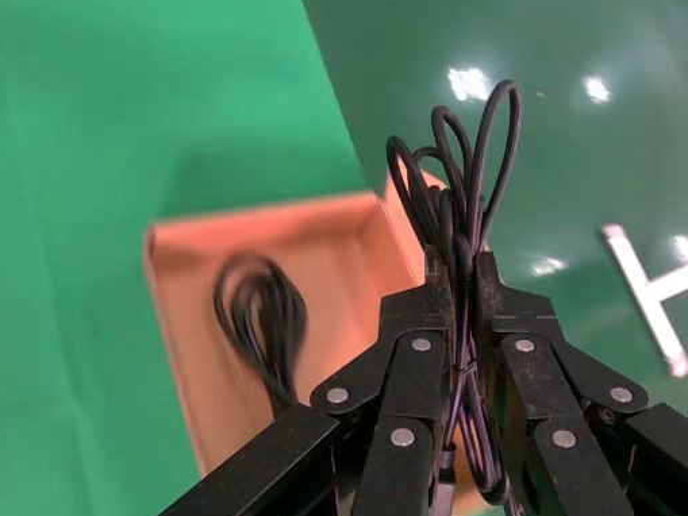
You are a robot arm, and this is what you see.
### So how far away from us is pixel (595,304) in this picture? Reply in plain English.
The camera's distance to pixel (595,304) comes out to 1200 millimetres.

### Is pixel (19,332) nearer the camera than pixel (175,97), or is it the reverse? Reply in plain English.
Of pixel (19,332) and pixel (175,97), the one in front from the camera's view is pixel (19,332).

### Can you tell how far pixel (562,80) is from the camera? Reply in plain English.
The picture puts pixel (562,80) at a depth of 1495 millimetres.

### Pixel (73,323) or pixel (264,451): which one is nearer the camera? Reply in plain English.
In the depth comparison of pixel (73,323) and pixel (264,451), the closer one is pixel (264,451).

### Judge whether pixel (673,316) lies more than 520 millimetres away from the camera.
yes

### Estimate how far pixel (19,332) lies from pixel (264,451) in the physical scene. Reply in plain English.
Pixel (264,451) and pixel (19,332) sit about 337 millimetres from each other.

